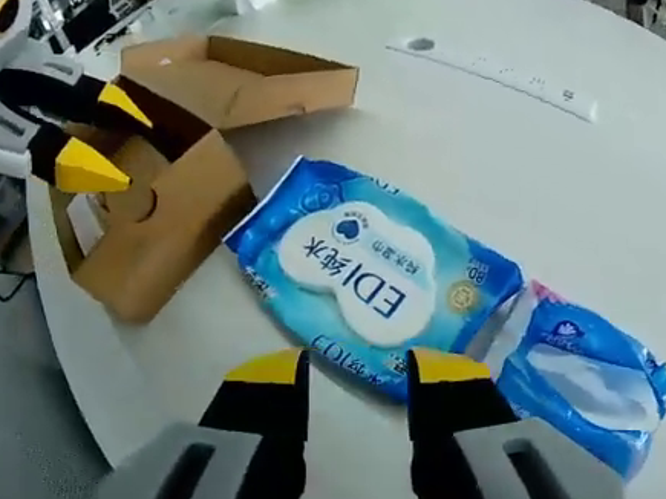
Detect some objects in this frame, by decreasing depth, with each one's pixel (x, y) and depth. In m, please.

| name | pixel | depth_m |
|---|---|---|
| white power strip | [582, 106] | 0.305 |
| brown cardboard box | [189, 189] | 0.206 |
| blue wet wipes pack | [362, 271] | 0.192 |

